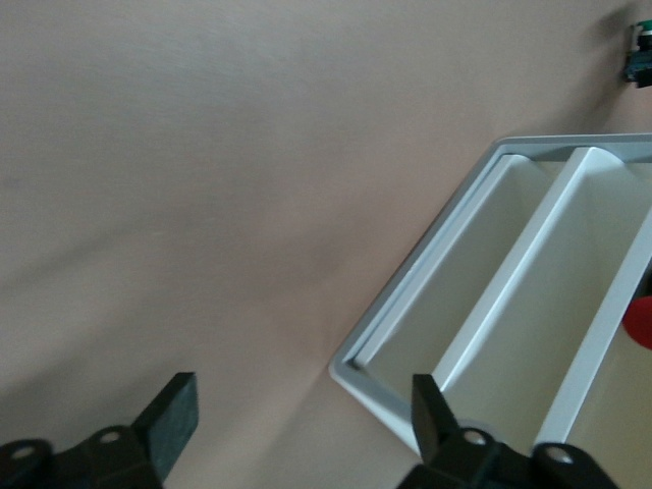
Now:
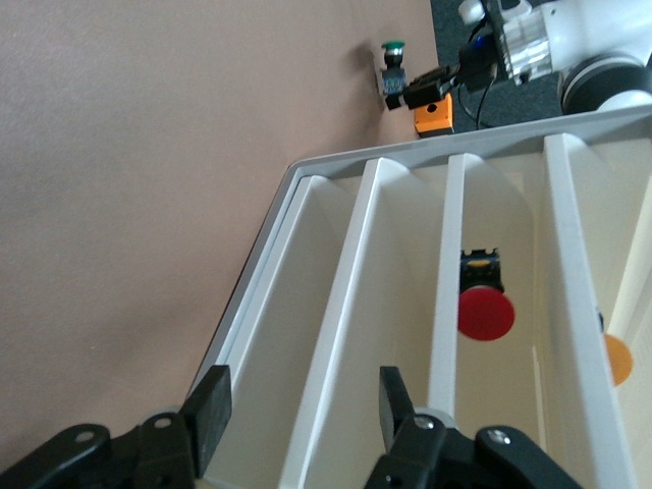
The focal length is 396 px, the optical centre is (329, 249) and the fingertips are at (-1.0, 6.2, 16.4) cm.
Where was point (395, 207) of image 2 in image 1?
[596, 197]
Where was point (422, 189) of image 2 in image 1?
[634, 185]
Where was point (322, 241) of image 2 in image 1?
[508, 218]
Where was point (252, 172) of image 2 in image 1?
[457, 144]
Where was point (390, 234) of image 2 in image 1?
[582, 225]
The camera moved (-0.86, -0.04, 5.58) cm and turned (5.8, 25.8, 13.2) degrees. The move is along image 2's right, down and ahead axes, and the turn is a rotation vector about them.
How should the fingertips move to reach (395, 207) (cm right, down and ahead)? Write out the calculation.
In image 1: (596, 197)
Lens distortion: small, but the point shifts too little to triangulate reliably
Depth ≈ 35.7 cm
Right of the camera = (x − centre x) × depth ÷ focal length = (395 − 329) × 35.7 ÷ 396 = 6.0 cm
Down from the camera = (y − centre y) × depth ÷ focal length = (207 − 249) × 35.7 ÷ 396 = -3.8 cm
From the fingertips = (right, down, depth) − fingertips = (6.0, -3.8, 35.7) − (-1.0, 6.2, 16.4) = (7.0, -10.0, 19.3) cm
Is that point where the fingertips would close? no
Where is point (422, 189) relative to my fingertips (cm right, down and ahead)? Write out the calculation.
In image 1: (634, 185)
Lens distortion: small, but the point shifts too little to triangulate reliably
Depth ≈ 34.5 cm
Right of the camera = (x − centre x) × depth ÷ focal length = (422 − 329) × 34.5 ÷ 396 = 8.1 cm
Down from the camera = (y − centre y) × depth ÷ focal length = (189 − 249) × 34.5 ÷ 396 = -5.2 cm
From the fingertips = (right, down, depth) − fingertips = (8.1, -5.2, 34.5) − (-1.0, 6.2, 16.4) = (9.1, -11.4, 18.1) cm
Is that point where the fingertips would close? no
